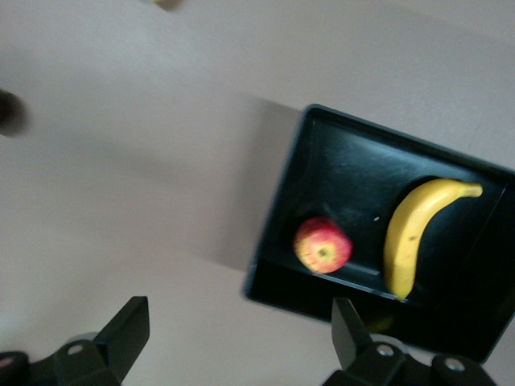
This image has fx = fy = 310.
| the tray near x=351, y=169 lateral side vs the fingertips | Right. |
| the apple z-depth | 39.4 centimetres. |
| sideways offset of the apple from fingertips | Right 9.0 centimetres. |
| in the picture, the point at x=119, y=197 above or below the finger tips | Above. |
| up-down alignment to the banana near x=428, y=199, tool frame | Up 3.8 centimetres. |
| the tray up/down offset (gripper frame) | Up 7.6 centimetres. |
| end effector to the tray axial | 27.5 centimetres. |
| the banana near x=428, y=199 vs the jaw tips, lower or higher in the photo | Higher. |
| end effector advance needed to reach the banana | 24.2 centimetres. |
